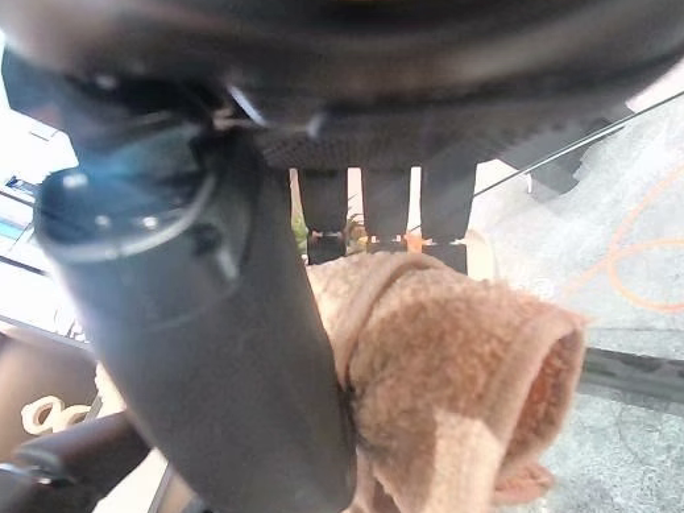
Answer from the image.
Question: The spot at (x=45, y=470) is how far from the camera?
Answer: Looks like 120 mm.

Question: How far is the spot at (x=417, y=445) from the spot at (x=476, y=346)?
Answer: Estimated: 22 mm.

Question: Would the spot at (x=356, y=150) be more than 30 mm from the camera in this shot? Return a boolean.
Answer: true

Question: How far are the spot at (x=488, y=289) and the spot at (x=320, y=472) from each other?
Answer: Close to 49 mm.

